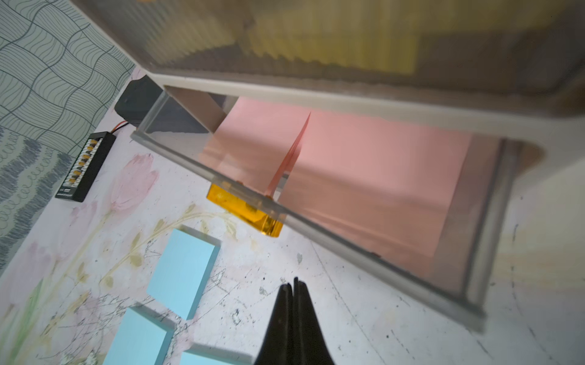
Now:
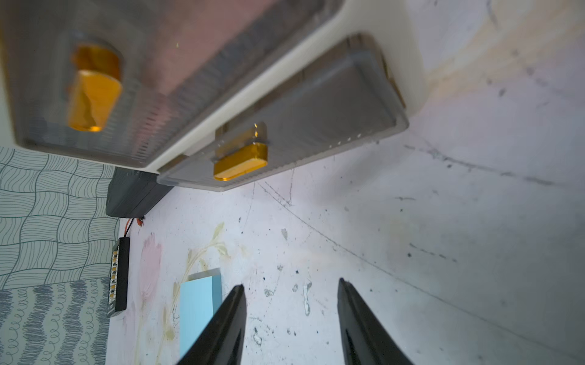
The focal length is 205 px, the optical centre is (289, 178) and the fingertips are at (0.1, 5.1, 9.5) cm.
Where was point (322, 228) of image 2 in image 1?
[334, 277]
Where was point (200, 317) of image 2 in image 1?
[187, 270]
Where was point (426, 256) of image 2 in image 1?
[397, 344]
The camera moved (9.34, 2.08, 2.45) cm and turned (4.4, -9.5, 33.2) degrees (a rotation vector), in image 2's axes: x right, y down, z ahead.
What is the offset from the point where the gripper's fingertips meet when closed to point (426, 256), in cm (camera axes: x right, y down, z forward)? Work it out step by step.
Same point in image 1: (397, 344)
Lens distortion: small, but non-square pixels can throw off triangulation
Depth ≈ 11.0 cm
Right of the camera ≈ 7.4 cm
Down from the camera ≈ 3.9 cm
Offset = (right, down, depth) - fingertips = (7.4, 3.9, 11.0) - (0.1, 5.1, 9.5) = (7.3, -1.2, 1.5) cm
Would the fingertips close on that exact spot? no
